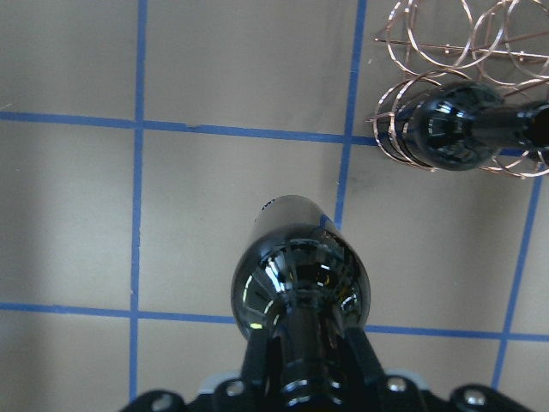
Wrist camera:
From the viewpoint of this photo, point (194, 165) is 47.1 centimetres away.
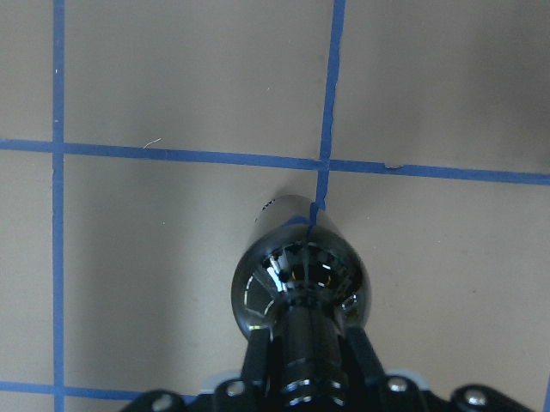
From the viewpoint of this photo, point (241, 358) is 38.7 centimetres away.
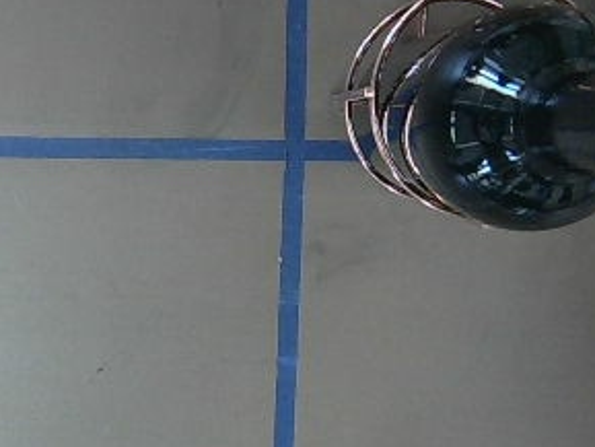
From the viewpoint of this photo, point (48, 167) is 44.7 centimetres away.
